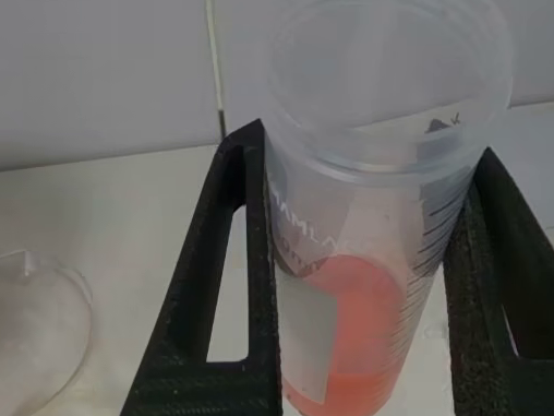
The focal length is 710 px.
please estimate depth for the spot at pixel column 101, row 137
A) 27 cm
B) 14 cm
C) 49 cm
C
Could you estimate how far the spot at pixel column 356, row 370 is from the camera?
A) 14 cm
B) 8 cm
A
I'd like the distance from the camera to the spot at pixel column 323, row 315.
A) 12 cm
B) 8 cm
A
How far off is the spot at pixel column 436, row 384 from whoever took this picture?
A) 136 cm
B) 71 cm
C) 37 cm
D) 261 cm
C
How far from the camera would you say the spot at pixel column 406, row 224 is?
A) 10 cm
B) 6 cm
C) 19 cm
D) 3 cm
A
